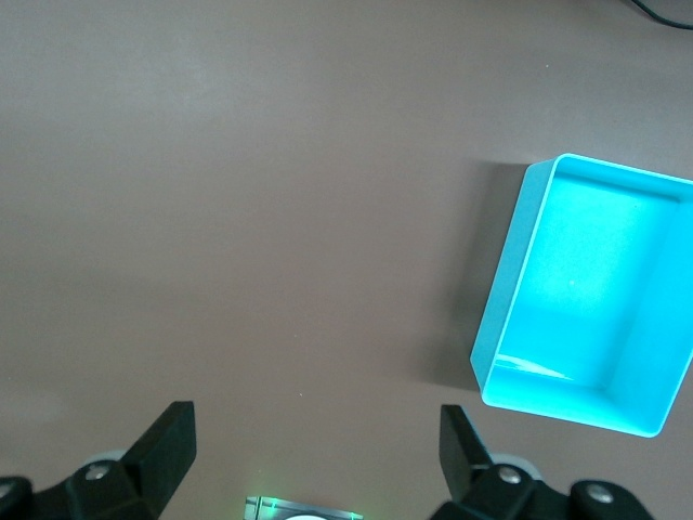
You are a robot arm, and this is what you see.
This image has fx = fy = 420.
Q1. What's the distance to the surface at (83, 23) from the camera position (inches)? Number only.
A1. 21.3

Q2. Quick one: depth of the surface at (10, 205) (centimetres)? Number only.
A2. 59.1

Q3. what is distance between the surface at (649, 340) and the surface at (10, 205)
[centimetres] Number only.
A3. 91.0

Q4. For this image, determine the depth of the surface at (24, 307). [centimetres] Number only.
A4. 62.2

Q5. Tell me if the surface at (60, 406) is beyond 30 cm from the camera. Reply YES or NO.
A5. YES.

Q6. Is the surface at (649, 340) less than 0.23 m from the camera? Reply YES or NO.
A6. NO.

